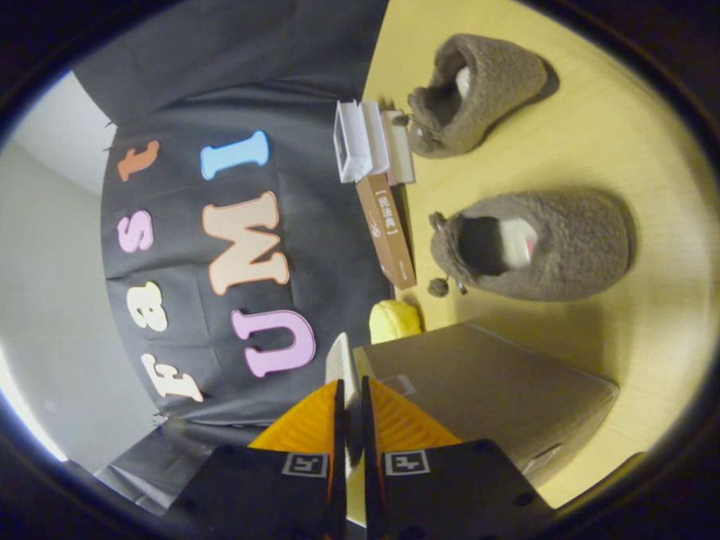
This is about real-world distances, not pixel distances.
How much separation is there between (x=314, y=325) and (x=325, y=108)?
966mm

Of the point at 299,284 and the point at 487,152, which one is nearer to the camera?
the point at 487,152

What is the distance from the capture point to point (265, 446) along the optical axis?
0.071 metres

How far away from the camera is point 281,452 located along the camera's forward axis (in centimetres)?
6.1

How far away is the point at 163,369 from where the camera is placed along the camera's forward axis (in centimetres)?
92.2

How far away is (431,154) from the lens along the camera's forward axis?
0.241 metres

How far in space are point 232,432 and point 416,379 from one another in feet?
3.883

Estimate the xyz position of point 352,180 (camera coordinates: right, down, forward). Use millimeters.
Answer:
(-18, -265, 631)

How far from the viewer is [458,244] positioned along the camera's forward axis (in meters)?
0.201

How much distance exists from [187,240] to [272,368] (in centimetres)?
69.9

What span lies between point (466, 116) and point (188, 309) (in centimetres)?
114.8

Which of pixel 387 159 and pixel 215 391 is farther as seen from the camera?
pixel 215 391

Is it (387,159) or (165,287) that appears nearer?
(387,159)

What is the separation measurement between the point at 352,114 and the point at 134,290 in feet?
4.068

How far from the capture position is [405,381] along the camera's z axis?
18.7cm

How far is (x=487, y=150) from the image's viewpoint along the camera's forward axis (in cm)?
20.8

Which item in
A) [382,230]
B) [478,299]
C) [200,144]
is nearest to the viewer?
[478,299]

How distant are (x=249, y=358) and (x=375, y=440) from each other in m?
1.032

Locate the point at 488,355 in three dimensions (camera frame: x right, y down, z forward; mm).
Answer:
(120, 89, 209)

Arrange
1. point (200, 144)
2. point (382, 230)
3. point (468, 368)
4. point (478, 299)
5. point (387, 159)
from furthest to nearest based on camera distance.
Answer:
1. point (200, 144)
2. point (382, 230)
3. point (387, 159)
4. point (478, 299)
5. point (468, 368)

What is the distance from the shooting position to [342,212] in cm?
89.3

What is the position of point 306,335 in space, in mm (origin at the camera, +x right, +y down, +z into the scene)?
(-203, 282, 937)

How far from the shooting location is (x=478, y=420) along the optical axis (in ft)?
0.389
